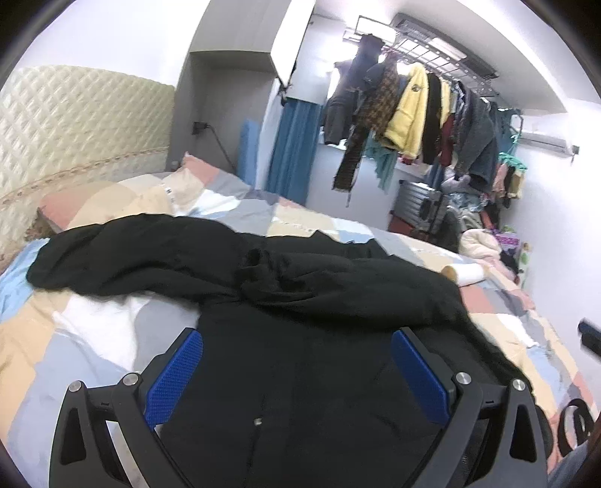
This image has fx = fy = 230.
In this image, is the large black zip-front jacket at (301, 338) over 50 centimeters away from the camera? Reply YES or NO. NO
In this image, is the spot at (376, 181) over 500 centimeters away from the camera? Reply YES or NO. NO
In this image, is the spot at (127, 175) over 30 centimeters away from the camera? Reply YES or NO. YES
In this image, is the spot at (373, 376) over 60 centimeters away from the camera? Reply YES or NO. NO
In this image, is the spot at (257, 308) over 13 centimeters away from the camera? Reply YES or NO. YES
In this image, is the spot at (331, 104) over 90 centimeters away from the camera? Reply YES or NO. YES
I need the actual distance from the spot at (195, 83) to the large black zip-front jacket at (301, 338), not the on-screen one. 143.4 centimeters
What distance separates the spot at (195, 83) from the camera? 93.4 centimeters
